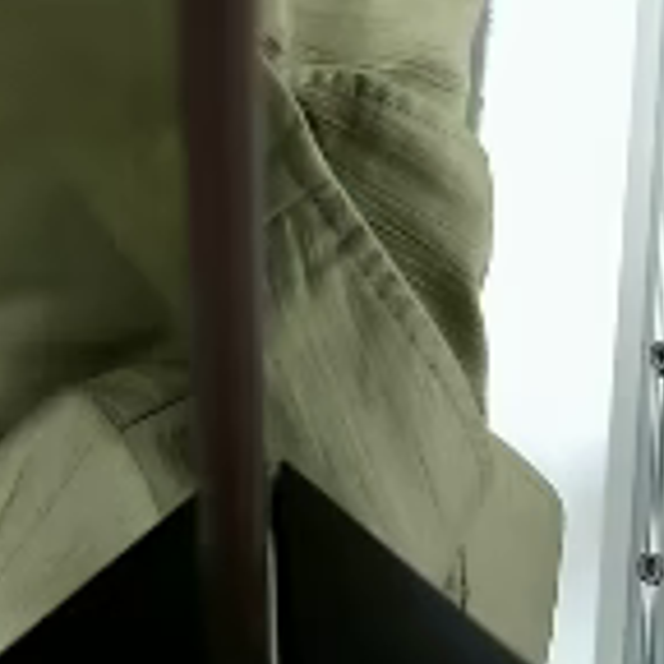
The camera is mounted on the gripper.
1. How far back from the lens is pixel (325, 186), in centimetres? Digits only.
26.3
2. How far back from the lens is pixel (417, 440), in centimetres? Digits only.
25.2
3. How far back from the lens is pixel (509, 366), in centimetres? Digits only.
34.6
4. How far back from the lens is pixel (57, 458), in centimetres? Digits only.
24.2
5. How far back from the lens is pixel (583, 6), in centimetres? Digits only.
38.4
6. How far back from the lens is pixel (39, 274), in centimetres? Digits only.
26.1
